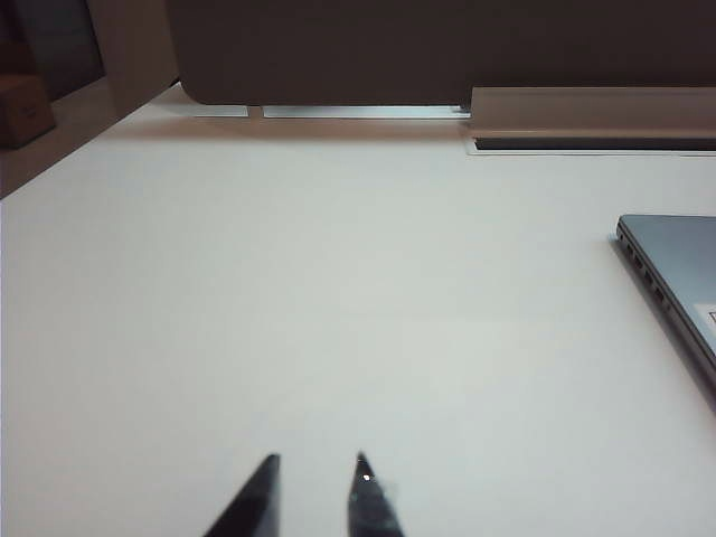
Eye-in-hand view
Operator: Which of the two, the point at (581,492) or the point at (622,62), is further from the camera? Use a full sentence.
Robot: When the point at (581,492) and the point at (622,62) are compared by camera distance, the farther is the point at (622,62).
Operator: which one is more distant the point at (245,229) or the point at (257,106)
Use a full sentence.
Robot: From the camera's viewpoint, the farther of the point at (245,229) and the point at (257,106) is the point at (257,106).
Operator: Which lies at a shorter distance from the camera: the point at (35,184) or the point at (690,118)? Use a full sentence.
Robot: Checking the point at (35,184) against the point at (690,118), the one with less depth is the point at (35,184).
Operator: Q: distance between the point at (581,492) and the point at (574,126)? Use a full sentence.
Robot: Taking depth into account, the point at (581,492) and the point at (574,126) are 58.5 cm apart.
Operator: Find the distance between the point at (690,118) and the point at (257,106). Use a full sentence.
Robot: The segment joining the point at (690,118) and the point at (257,106) has a length of 61.0 cm.
